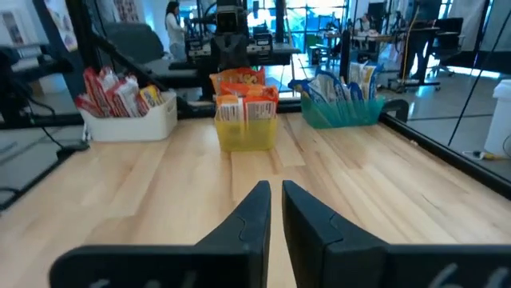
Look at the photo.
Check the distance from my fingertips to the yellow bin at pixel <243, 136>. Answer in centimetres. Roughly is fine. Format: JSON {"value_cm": 41}
